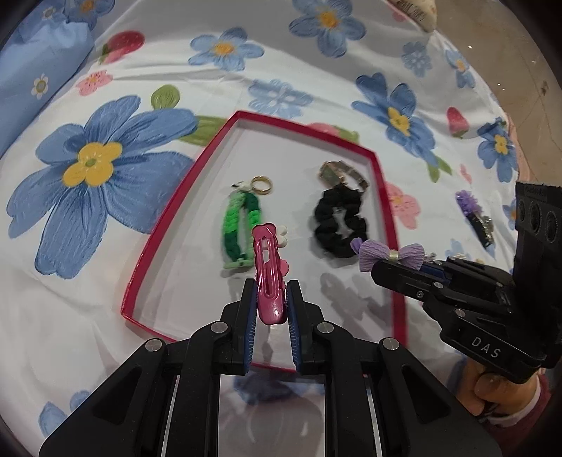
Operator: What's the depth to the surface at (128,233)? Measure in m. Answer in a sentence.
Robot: In camera coordinates, the surface at (128,233) has a depth of 0.155 meters.
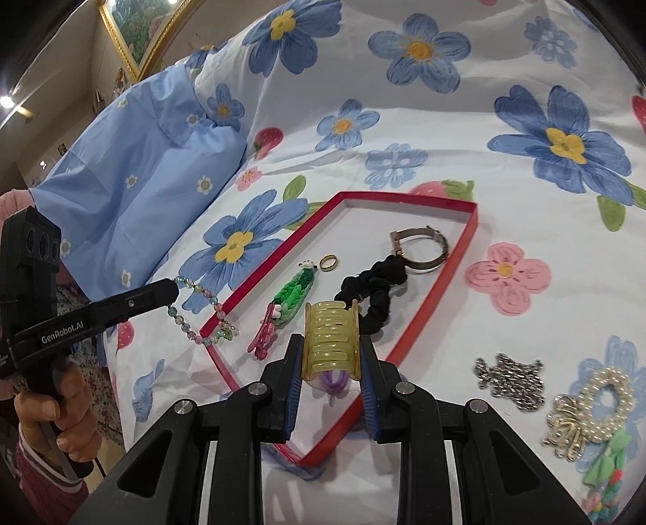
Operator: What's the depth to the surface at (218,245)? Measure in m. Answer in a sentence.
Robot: In camera coordinates, the surface at (218,245) has a depth of 0.445 meters.
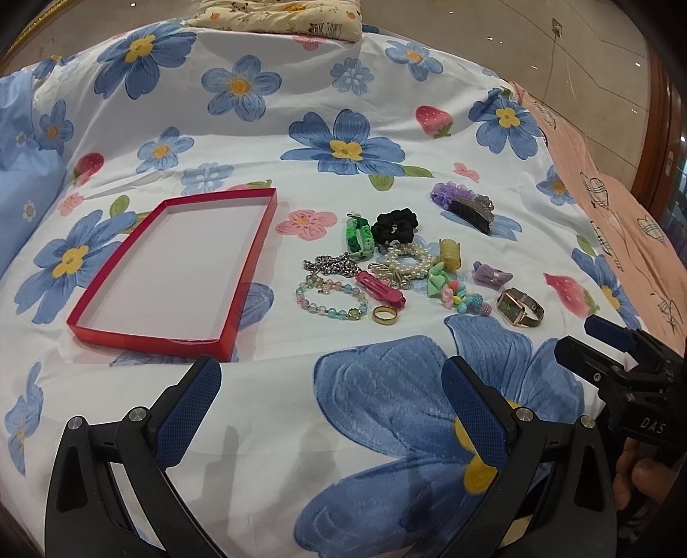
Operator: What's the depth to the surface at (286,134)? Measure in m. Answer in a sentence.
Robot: In camera coordinates, the surface at (286,134) has a depth of 0.540 meters.
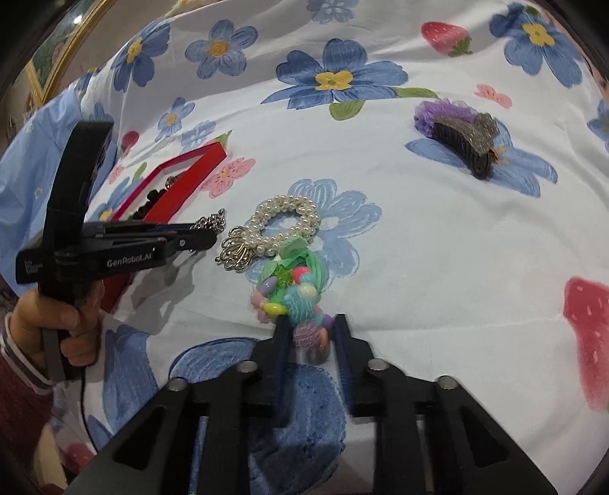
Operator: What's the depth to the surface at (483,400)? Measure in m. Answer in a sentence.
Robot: In camera coordinates, the surface at (483,400) has a depth of 0.072 meters.
